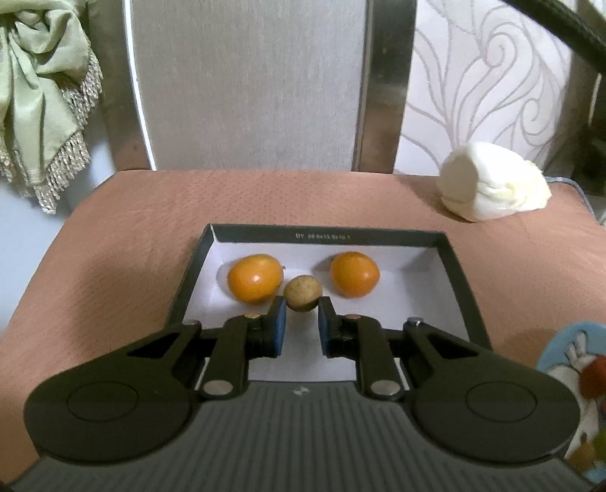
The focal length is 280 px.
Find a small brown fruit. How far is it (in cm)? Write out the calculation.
Position in the image: (303, 291)
Edges: (283, 293), (322, 293)
Size in pixels = 322 - 283 = 39 px
True size ≈ 2.0 cm
Distance = focal length · true size / size in pixels = 280 · 2.0 / 39 = 14.4 cm
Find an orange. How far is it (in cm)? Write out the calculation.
Position in the image: (354, 274)
Edges: (344, 252), (365, 294)
Size in pixels = √((365 - 344)² + (294 - 252)²) = 47 px
True size ≈ 3.1 cm
Distance = focal length · true size / size in pixels = 280 · 3.1 / 47 = 18.5 cm
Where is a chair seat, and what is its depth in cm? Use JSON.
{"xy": [104, 286], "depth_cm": 19.2}
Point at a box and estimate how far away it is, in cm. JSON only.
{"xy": [424, 282], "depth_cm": 19.7}
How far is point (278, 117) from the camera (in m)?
0.322
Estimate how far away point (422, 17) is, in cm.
27.6
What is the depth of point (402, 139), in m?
0.410
